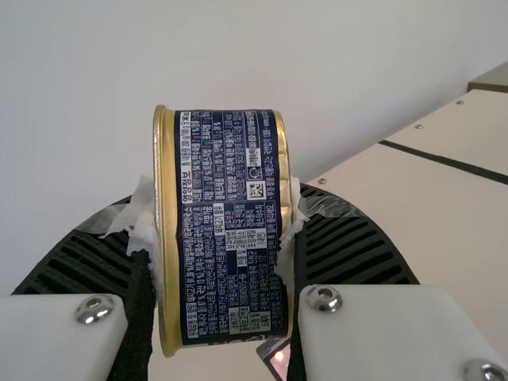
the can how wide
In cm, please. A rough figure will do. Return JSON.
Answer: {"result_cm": 4}
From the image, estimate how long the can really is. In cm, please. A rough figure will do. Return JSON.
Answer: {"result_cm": 8}
